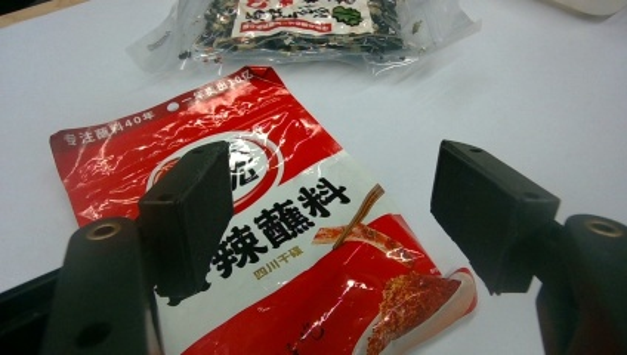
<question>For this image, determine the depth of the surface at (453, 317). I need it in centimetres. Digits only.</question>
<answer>14.6</answer>
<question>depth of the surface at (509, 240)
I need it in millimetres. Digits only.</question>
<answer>76</answer>
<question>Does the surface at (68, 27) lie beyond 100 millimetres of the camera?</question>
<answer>Yes.</answer>
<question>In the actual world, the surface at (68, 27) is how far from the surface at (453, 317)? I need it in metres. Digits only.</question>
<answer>0.393</answer>
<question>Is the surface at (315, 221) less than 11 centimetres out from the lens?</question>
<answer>No.</answer>
